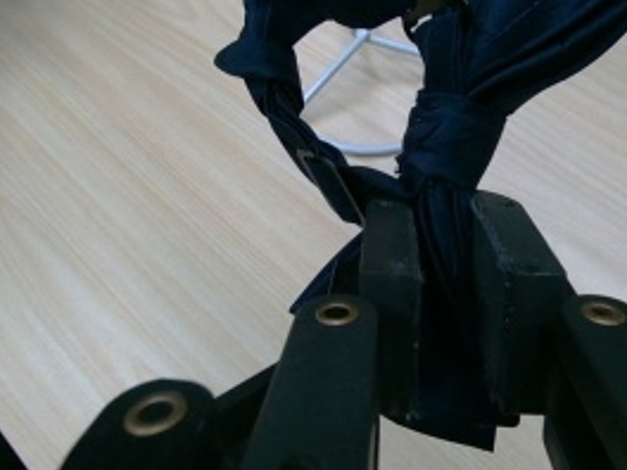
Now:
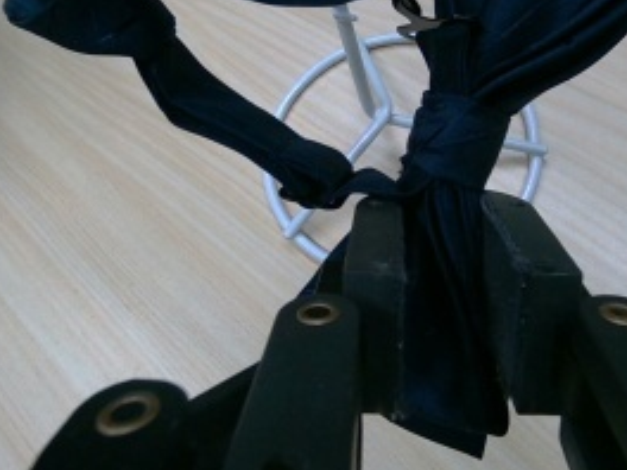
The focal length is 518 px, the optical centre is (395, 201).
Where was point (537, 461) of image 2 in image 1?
hidden
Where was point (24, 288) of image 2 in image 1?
[76, 155]
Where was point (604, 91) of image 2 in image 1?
hidden
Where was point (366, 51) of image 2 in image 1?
out of view
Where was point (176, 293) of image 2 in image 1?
[199, 161]
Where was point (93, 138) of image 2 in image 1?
[130, 50]
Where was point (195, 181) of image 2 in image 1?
[215, 84]
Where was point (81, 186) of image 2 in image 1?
[121, 84]
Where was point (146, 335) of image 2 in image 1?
[175, 190]
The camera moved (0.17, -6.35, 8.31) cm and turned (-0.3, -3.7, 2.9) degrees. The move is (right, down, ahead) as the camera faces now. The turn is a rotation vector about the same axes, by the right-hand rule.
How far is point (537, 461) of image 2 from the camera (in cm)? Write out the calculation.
In image 1: hidden, so can't triangulate
Depth ≈ 19.4 cm
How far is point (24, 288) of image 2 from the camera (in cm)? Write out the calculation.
In image 1: (76, 155)
Lens distortion: small
With the camera's turn undone = (76, 155) rotated by (0.3, 3.7, -2.9) degrees = (118, 169)
Disparity in y = 169 - 288 = -119 px
Pixels from centre = 169 - 201 = -32 px
Depth = (focal length * move down - pixels from centre * move ahead) / disparity = (518 * (-6.35) - (-32) * 8.31) / (-119) = (-3289.3 - (-265.92)) / (-119) = -3023.38 / (-119) = 25.4 cm
